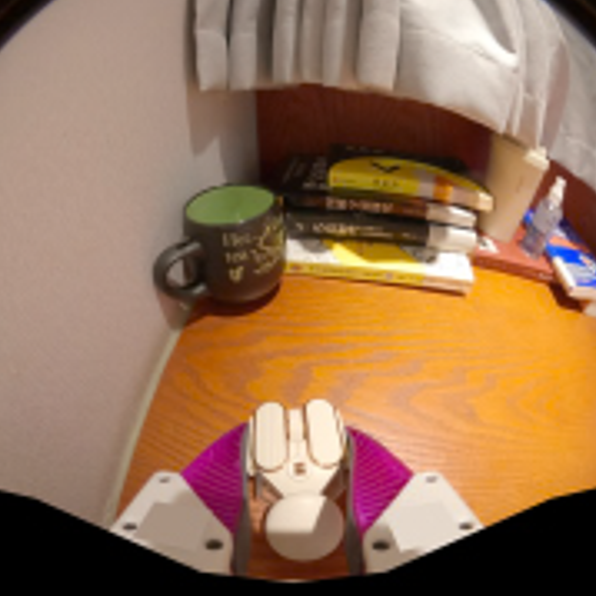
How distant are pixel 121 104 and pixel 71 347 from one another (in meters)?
0.15

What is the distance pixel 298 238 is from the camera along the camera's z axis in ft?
1.05

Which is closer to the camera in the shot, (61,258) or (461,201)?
(61,258)

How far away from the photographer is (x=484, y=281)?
1.027ft

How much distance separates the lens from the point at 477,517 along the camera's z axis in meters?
0.13

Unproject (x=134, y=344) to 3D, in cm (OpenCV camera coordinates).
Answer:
(-12.3, 3.3, 19.4)

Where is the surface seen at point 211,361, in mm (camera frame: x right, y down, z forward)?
(-74, 53, 238)

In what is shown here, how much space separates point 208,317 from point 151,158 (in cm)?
15.7

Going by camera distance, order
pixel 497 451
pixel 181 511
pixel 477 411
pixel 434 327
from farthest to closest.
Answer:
1. pixel 434 327
2. pixel 477 411
3. pixel 497 451
4. pixel 181 511

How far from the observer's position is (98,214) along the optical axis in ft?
0.46

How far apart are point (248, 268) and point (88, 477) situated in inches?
8.00

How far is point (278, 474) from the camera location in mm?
106

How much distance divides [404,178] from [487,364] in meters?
0.22

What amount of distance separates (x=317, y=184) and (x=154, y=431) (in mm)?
297

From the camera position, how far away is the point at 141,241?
0.19 meters

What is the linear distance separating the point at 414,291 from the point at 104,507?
1.160 feet

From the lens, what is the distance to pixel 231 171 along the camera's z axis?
1.113 feet

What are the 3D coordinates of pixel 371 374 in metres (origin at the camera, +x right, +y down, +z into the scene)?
(0.061, 0.062, 0.229)

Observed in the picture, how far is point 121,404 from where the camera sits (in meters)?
0.17

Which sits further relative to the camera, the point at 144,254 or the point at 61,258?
the point at 144,254

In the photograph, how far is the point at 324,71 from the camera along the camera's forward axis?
18.2 cm

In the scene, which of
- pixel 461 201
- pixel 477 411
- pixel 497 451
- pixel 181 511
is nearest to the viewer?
pixel 181 511

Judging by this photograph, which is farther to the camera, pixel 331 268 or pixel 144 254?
pixel 331 268
